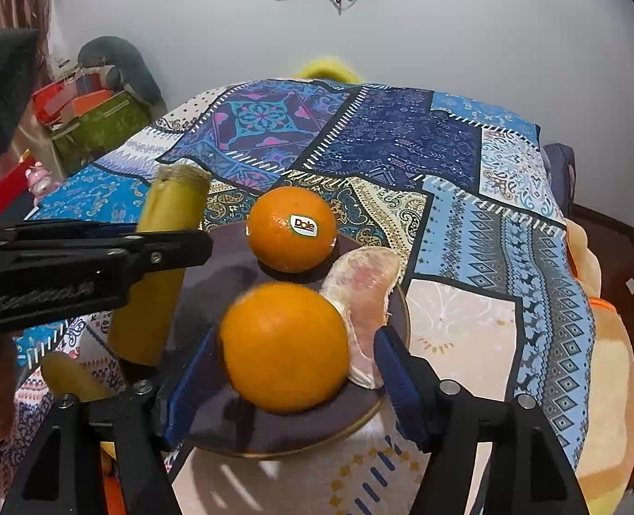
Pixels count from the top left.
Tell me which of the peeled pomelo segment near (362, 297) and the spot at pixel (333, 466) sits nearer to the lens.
spot at pixel (333, 466)
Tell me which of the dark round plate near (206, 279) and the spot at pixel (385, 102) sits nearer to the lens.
dark round plate near (206, 279)
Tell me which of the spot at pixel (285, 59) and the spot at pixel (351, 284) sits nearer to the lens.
spot at pixel (351, 284)
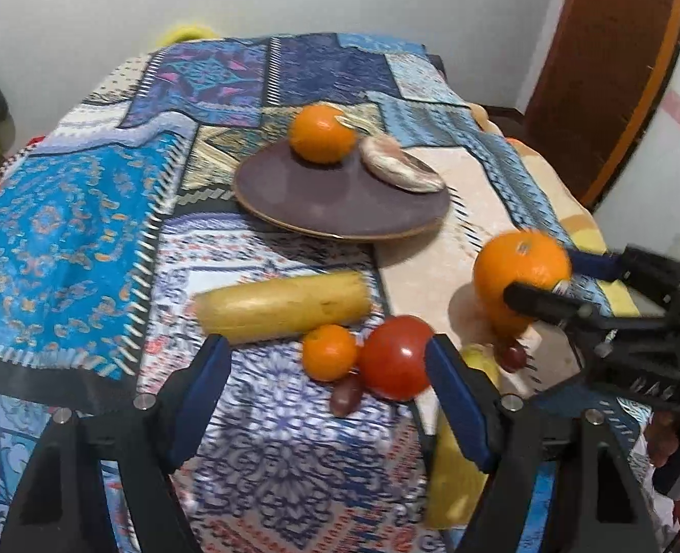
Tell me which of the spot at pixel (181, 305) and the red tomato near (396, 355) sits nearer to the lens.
red tomato near (396, 355)
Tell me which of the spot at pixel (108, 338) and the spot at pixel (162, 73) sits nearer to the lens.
spot at pixel (108, 338)
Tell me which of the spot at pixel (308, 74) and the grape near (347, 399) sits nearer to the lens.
grape near (347, 399)
